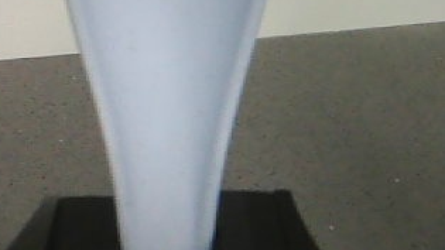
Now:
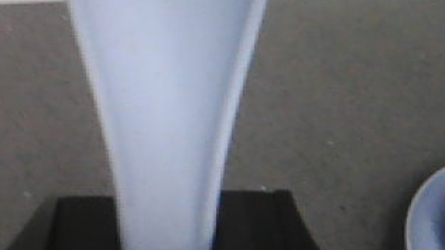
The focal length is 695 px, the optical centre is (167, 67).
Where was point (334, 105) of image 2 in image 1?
[398, 142]
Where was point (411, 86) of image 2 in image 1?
out of view
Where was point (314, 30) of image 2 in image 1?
[373, 68]
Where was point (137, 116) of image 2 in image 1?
moved
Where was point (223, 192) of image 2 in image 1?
on the gripper
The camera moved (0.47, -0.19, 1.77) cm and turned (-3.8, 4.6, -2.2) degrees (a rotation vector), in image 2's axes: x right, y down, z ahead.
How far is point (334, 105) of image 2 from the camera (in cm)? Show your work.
Same point in image 1: (398, 142)
Lens distortion: small
Without the rotation = (398, 142) rotated by (3.8, -4.6, 2.2) degrees = (334, 102)
Shift in y = 102 - 105 = -3 px, too small to triangulate
Depth by eye: about 57.6 cm
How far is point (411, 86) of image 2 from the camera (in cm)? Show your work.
Same point in image 1: out of view, so can't triangulate
Depth by eye: about 60.5 cm
